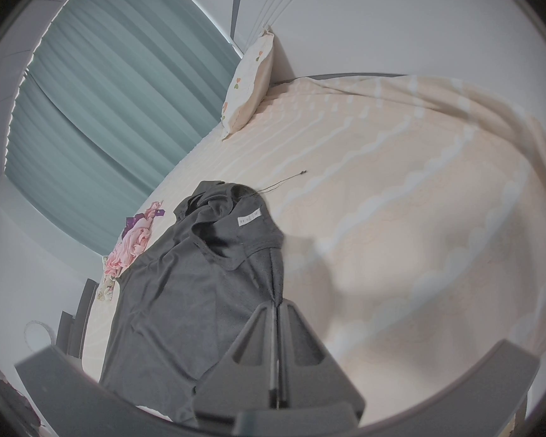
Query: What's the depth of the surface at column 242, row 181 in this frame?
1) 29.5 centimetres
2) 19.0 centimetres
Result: 1
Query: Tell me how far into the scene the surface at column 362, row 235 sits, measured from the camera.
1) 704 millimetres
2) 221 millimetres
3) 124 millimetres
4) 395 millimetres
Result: 3
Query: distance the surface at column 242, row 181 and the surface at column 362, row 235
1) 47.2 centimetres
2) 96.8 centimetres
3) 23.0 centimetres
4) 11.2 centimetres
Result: 3
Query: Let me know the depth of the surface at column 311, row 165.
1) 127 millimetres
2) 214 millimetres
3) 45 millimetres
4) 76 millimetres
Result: 2
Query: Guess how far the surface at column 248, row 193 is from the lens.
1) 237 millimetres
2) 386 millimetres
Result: 1
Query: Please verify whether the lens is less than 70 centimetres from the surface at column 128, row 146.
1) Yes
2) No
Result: 2
